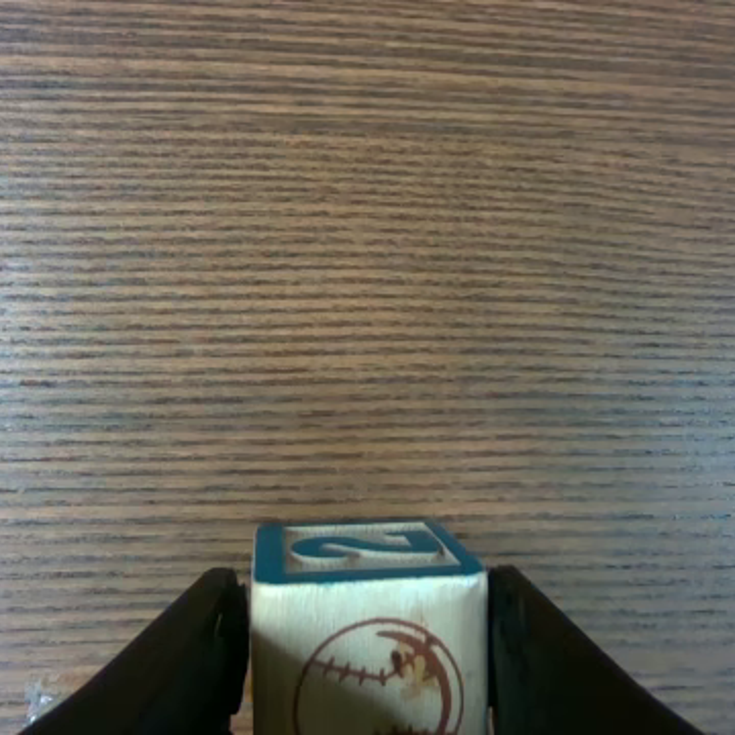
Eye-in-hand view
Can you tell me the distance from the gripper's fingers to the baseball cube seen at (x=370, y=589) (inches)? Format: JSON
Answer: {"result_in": 0.7}
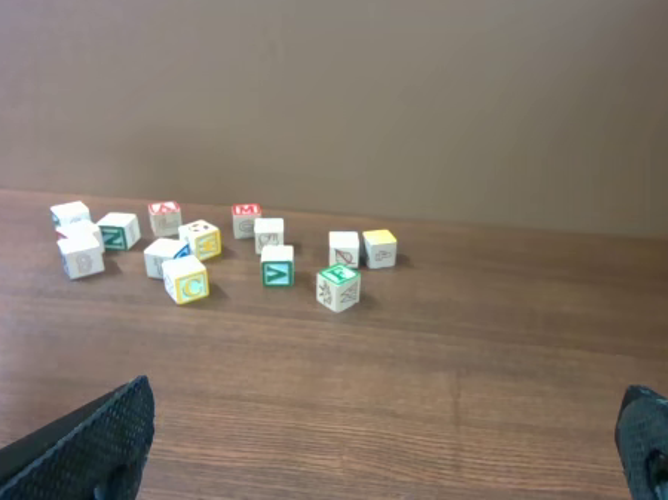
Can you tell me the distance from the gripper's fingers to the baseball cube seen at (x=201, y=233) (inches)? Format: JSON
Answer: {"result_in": 17.5}
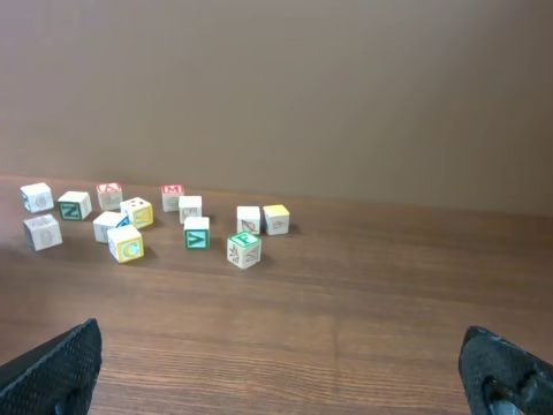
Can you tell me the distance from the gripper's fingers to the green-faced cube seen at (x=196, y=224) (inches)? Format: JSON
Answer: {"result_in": 15.4}
